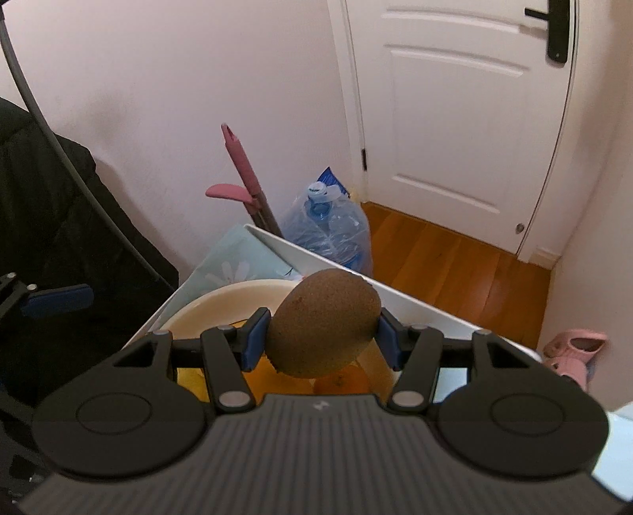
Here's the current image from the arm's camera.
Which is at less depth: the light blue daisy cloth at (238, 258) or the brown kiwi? The brown kiwi is the nearer one.
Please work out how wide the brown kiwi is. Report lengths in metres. It's about 0.057 metres across.
